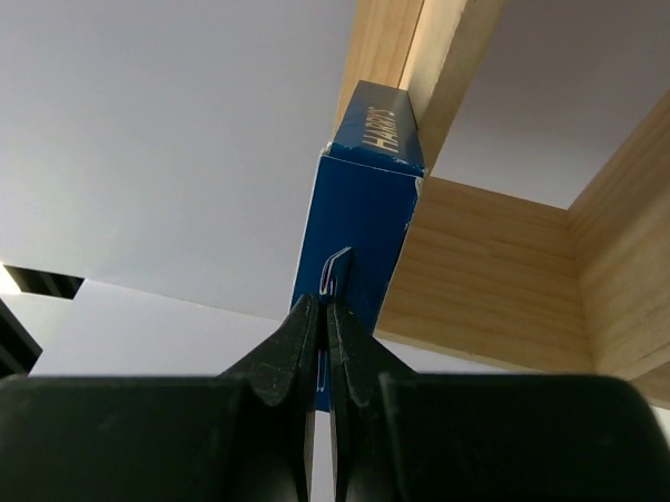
Please report the distance between the lens and the surface at [296, 177]. Answer in cm. 59.6 cm
Please report the distance between the lens and the surface at [563, 248]. Answer in cm. 44.5 cm
Please report the distance between the lens and the surface at [543, 3]. Answer in cm. 37.4 cm
Please report the distance between the lens and the surface at [523, 380]. Answer in cm. 3.4 cm
Please report the distance between the lens and the surface at [22, 46]. Answer in cm. 48.6 cm
Please report the distance between the lens and the surface at [39, 60]. Answer in cm. 49.8 cm
Estimate the real-world distance between the surface at [563, 248] and the surface at [39, 60]. Answer in cm. 62.2 cm
What is the distance between the camera and the surface at [511, 160]? Answer in cm. 51.3 cm
